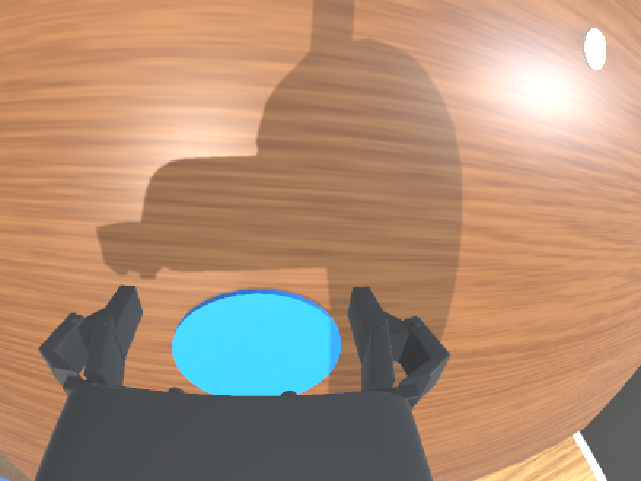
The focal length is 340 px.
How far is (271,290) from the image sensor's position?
0.577 feet

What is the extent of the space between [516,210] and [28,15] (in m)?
0.27

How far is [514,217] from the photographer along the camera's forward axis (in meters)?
0.19

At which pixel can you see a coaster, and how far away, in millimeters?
[257,343], 191 millimeters

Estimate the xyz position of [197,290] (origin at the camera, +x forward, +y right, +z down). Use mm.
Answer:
(169, -64, 27)

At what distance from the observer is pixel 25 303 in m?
0.15

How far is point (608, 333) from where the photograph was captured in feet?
1.07

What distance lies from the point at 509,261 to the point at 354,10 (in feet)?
0.58

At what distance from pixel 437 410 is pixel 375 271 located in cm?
20.1

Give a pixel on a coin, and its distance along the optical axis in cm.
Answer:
(595, 48), 13.7 cm

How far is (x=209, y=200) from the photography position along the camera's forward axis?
5.71 inches

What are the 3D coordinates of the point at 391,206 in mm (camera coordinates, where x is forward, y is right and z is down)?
(164, 35, -16)

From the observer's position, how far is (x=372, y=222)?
0.548 ft

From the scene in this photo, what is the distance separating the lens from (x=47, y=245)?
0.14 meters

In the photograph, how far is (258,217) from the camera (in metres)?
0.15

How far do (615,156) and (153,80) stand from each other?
0.29m
